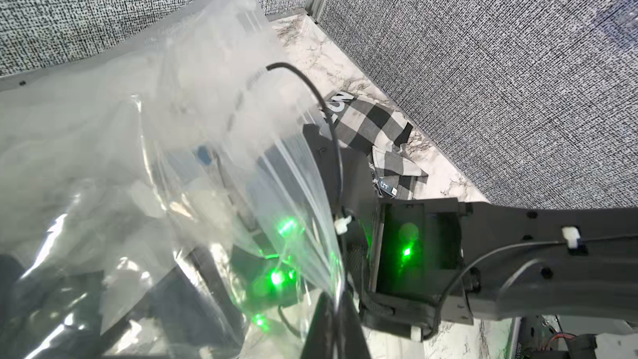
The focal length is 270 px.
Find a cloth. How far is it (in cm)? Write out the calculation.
Location: (373, 129)
Edges: (341, 91), (418, 189)
Size in pixels = sqrt((418 - 341)^2 + (189 - 91)^2) = 125 px
Actual size: about 22.2 cm
Distance from the camera = focal length * actual size / size in pixels = 270 * 22.2 / 125 = 48.0 cm
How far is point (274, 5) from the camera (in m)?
0.589
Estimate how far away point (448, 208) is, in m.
0.171
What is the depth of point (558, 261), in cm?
13.4
